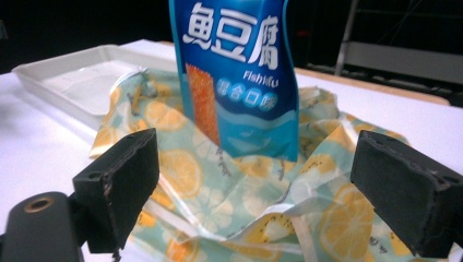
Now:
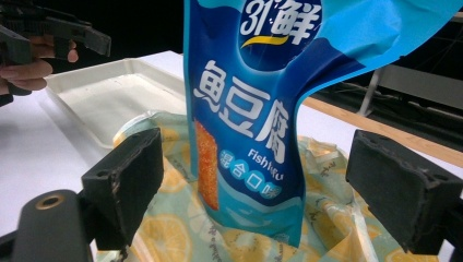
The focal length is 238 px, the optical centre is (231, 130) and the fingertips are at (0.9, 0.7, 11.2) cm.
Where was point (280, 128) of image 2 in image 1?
[271, 37]
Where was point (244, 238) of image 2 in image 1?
[248, 158]
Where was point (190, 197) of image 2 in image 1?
[193, 128]
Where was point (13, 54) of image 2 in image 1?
out of view
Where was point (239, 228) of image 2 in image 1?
[242, 155]
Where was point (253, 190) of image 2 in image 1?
[252, 106]
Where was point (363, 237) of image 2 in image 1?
[350, 132]
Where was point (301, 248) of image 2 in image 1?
[300, 161]
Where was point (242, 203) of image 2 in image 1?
[243, 125]
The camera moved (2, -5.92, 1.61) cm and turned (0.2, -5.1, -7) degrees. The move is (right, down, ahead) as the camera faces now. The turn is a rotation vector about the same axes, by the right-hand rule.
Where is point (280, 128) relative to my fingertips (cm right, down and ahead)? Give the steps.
In image 1: (271, 37)
Lens distortion: small
With the camera's turn undone = (271, 37) rotated by (-0.2, 5.1, 7) degrees = (304, 43)
Parallax in y = 43 - 128 = -85 px
Pixels from centre = 43 - 130 = -87 px
Depth = (focal length * move down - pixels from centre * move ahead) / parallax = (238 * (-5.92) - (-87) * 1.61) / (-85) = (-1408.96 - (-140.07)) / (-85) = -1268.89 / (-85) = 14.9 cm
Right of the camera = (x - centre x) * depth / focal length = (280 - 231) * 14.9 / 238 = 3.1 cm
Down from the camera = (y - centre y) * depth / focal length = (128 - 130) * 14.9 / 238 = -0.1 cm
From the fingertips = (right, down, depth) - fingertips = (3.1, -0.1, 14.9) - (0.9, 0.7, 11.2) = (2.2, -0.8, 3.7) cm
Would closing now pinch that exact spot? no
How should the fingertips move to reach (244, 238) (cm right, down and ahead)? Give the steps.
In image 1: (248, 158)
Lens distortion: small
With the camera's turn undone = (248, 158) rotated by (-0.2, 5.1, 7) degrees = (266, 162)
Parallax in y = 162 - 238 = -76 px
Pixels from centre = 162 - 130 = 32 px
Depth = (focal length * move down - pixels from centre * move ahead) / parallax = (238 * (-5.92) - 32 * 1.61) / (-76) = (-1408.96 - 51.52) / (-76) = -1460.48 / (-76) = 19.2 cm
Right of the camera = (x - centre x) * depth / focal length = (244 - 231) * 19.2 / 238 = 1.0 cm
Down from the camera = (y - centre y) * depth / focal length = (238 - 130) * 19.2 / 238 = 8.7 cm
From the fingertips = (right, down, depth) - fingertips = (1.0, 8.7, 19.2) - (0.9, 0.7, 11.2) = (0.1, 8.0, 8.0) cm
Would closing now pinch that exact spot? no
